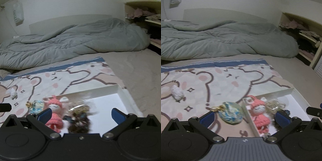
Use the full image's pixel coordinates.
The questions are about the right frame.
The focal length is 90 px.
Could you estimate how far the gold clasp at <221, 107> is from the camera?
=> I'd say 31.1 centimetres.
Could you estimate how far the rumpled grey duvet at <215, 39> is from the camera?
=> I'd say 70.6 centimetres.
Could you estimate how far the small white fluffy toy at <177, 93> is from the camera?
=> I'd say 30.6 centimetres.
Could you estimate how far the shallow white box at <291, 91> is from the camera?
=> I'd say 46.9 centimetres.
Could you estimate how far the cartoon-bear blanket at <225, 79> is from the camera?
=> I'd say 47.9 centimetres.
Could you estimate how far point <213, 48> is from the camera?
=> I'd say 66.4 centimetres.
